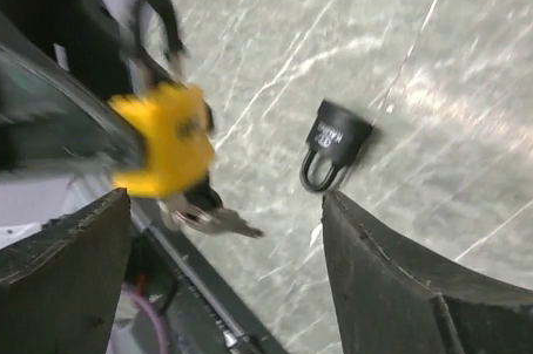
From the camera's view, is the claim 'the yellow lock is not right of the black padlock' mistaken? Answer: no
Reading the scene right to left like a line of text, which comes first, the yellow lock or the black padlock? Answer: the black padlock
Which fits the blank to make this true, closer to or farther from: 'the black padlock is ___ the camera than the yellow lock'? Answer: farther from
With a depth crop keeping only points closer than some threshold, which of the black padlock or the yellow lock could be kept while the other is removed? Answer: the yellow lock
